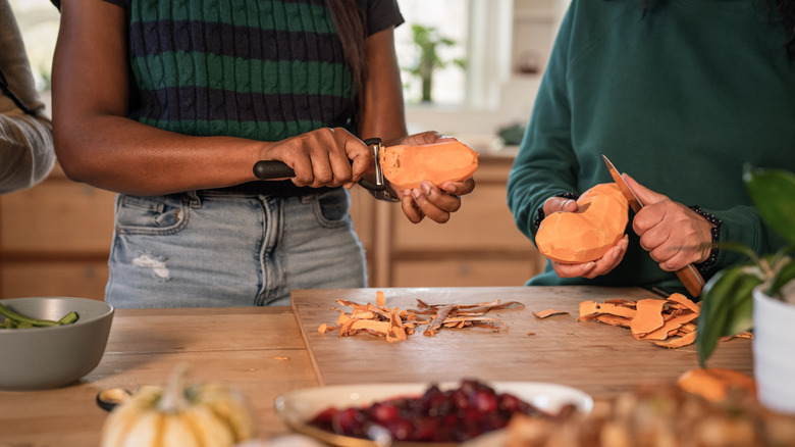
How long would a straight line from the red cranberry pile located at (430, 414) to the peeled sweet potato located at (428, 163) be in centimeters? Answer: 47 cm
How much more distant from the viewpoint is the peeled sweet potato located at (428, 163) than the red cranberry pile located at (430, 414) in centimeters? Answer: 40 cm
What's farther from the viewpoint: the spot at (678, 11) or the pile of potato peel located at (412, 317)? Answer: the spot at (678, 11)
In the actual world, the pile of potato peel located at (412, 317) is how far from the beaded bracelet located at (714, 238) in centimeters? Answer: 38 cm
